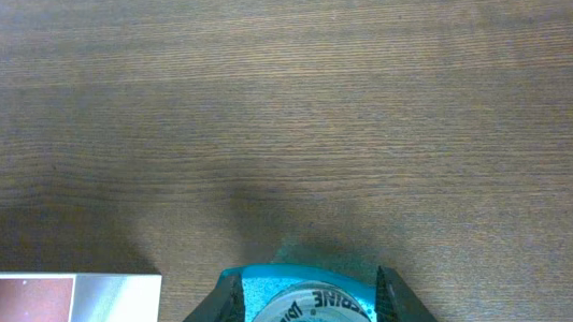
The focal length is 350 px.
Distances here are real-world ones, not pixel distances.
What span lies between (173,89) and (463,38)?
251mm

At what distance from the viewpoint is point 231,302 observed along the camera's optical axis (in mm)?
77

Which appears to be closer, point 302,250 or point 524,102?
point 302,250

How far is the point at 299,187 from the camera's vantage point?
0.262 meters

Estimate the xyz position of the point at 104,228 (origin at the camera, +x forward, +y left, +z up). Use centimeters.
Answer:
(26.4, 13.6, -5.1)

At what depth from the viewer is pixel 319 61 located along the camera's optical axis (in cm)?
29.5

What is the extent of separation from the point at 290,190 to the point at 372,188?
61 millimetres

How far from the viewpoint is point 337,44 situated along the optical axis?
11.79 inches

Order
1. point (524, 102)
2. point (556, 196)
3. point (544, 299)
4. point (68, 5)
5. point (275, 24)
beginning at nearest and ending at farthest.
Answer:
1. point (544, 299)
2. point (556, 196)
3. point (524, 102)
4. point (275, 24)
5. point (68, 5)

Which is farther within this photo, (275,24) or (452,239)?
(275,24)

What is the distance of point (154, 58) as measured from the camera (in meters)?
0.309

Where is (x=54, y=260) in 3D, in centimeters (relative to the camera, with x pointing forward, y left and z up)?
(25.9, 17.1, -7.3)

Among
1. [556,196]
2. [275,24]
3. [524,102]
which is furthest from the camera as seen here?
[275,24]

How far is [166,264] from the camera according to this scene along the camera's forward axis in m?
0.252

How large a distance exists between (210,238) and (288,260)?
5.9cm

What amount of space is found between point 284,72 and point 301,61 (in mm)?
18

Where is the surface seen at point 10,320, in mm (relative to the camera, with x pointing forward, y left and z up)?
(247, 193, -112)

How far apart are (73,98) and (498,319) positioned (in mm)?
368

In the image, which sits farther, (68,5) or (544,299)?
(68,5)

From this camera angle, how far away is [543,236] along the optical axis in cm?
23.7

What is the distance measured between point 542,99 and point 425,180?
120 mm

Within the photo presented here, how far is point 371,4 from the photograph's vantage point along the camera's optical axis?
310 millimetres

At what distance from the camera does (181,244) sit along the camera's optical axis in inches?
10.07
